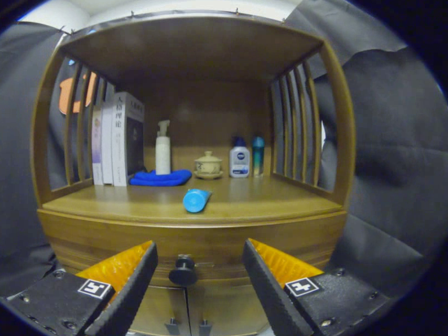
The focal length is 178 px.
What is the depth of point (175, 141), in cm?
65.1
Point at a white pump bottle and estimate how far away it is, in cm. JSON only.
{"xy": [162, 148], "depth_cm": 55.6}
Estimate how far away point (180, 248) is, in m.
0.228
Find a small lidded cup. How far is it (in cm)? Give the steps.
Position in the image: (207, 165)
Opposite edges: (194, 164), (221, 164)
Span in pixels = 221 - 194 = 27 px
Physical span: about 9.3 cm
Distance from the camera = focal length * physical span / span in pixels = 178 * 9.3 / 27 = 61.3 cm
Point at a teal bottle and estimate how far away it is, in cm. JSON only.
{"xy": [257, 155], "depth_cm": 61.5}
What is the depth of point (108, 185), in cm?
45.4
